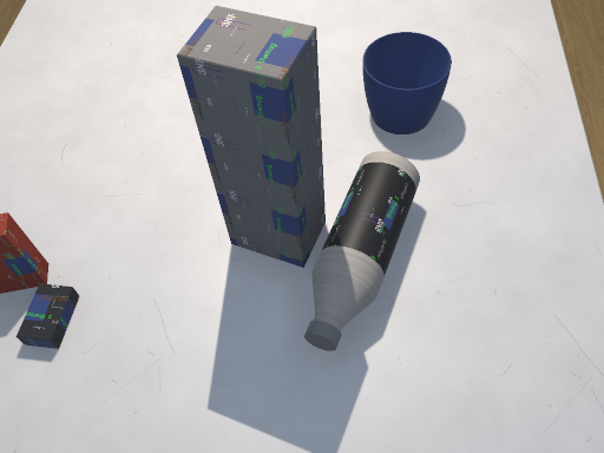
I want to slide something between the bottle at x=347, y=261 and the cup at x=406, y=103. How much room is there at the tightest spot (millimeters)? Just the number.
73
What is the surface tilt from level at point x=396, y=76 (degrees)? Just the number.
78
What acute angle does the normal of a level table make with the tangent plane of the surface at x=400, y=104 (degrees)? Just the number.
5
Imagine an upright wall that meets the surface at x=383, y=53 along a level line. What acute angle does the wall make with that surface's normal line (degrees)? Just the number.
85
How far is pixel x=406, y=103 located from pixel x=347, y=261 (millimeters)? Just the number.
210
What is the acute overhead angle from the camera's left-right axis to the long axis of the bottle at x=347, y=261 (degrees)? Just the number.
68
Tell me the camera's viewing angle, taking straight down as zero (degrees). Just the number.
35
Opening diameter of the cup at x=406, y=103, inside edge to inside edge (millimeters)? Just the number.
92
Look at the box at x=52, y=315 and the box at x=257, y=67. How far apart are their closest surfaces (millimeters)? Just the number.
159
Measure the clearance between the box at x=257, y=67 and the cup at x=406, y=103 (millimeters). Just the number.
135
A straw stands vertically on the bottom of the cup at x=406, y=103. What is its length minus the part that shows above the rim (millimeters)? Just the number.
75
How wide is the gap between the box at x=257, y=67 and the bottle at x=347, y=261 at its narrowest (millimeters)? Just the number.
18
